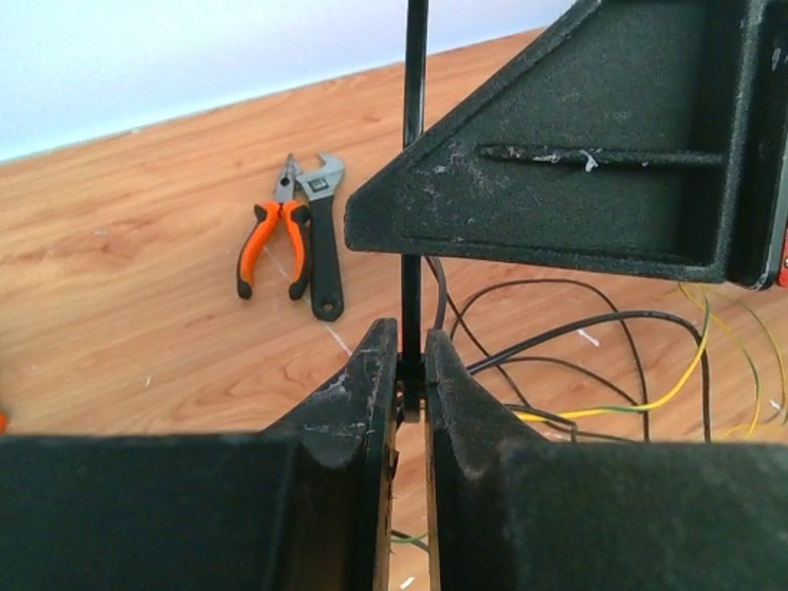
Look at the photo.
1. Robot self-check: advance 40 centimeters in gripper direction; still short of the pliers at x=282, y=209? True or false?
False
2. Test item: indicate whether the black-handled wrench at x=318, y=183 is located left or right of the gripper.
left
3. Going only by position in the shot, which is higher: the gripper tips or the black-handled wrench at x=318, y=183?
The black-handled wrench at x=318, y=183
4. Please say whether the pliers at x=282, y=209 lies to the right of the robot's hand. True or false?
False
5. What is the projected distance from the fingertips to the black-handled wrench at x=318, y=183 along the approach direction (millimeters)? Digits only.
308
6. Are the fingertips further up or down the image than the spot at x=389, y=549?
Up
